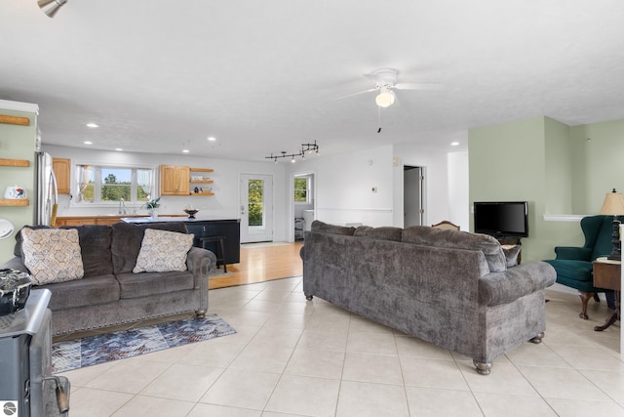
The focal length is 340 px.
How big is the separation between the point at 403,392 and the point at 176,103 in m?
3.81

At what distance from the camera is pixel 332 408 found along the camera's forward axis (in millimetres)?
1919

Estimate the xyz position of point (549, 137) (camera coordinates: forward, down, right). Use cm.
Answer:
(475, -100, 335)

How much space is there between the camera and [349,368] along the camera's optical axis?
7.80ft

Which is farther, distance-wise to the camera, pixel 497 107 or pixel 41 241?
pixel 497 107

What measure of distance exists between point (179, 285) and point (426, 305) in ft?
7.44

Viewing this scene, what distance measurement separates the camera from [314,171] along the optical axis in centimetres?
901

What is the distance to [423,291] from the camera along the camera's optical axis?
2.63 meters

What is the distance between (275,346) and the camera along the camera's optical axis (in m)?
2.75

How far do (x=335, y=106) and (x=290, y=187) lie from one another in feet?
19.0

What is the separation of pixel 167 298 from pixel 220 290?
1.27 metres

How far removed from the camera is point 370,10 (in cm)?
211

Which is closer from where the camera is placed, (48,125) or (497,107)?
(497,107)

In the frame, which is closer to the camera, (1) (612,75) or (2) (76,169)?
(1) (612,75)

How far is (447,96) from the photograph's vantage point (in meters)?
3.79

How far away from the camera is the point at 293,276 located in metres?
5.28

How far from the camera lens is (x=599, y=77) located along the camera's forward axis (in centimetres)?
324

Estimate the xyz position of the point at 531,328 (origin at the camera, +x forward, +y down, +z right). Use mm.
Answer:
(2650, 944, 1731)

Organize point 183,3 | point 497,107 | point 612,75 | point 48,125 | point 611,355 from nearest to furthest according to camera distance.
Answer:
point 183,3 < point 611,355 < point 612,75 < point 497,107 < point 48,125

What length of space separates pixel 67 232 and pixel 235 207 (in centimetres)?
607

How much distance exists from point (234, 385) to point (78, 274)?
1.88 meters

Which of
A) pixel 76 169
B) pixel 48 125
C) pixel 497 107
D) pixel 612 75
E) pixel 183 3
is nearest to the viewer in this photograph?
pixel 183 3

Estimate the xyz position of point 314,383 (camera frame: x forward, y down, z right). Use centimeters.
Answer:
(219, 114, 2)
